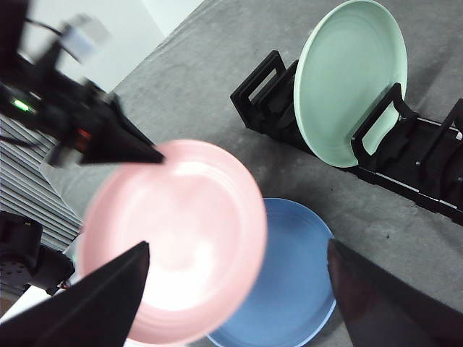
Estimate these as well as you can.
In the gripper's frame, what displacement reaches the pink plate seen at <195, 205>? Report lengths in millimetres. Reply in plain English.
Measured from the fingertips in the tool frame, the pink plate seen at <195, 205> lies 45 mm left, 89 mm down and 211 mm forward.
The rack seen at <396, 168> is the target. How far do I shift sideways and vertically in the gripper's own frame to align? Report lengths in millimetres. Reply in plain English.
Aligning the claw with the rack seen at <396, 168> in gripper coordinates takes 208 mm right and 78 mm down.
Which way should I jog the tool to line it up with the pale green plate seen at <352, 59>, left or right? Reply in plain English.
To line up with the pale green plate seen at <352, 59>, the gripper must shift right.
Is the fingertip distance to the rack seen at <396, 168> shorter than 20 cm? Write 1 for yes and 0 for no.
0
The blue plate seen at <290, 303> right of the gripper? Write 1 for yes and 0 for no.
1
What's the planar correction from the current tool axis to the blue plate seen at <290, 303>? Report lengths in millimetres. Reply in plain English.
To line the gripper up with the blue plate seen at <290, 303> in its own frame, it should move 63 mm right and 215 mm down.
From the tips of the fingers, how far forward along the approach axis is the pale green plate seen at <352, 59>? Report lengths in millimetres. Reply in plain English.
For the fingertips to be even with the pale green plate seen at <352, 59>, the arm must advance 333 mm.
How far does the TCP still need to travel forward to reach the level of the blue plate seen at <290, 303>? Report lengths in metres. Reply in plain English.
In the pointing direction, the distance still to close between the jaws and the blue plate seen at <290, 303> is 0.202 m.
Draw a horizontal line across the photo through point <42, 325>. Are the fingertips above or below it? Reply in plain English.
In the photo, the fingertips are above point <42, 325>.
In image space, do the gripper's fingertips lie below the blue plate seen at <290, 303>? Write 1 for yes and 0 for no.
0.
